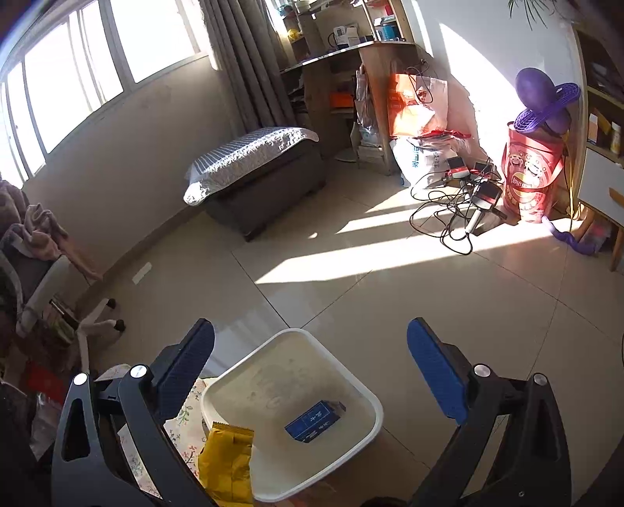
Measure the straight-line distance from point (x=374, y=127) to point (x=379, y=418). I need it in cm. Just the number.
119.1
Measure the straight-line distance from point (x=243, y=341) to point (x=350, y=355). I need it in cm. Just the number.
33.7
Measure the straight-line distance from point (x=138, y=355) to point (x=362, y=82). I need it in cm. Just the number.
155.4
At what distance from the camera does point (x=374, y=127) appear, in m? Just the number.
1.052
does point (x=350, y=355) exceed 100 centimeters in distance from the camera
nope
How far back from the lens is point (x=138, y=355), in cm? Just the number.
76.0
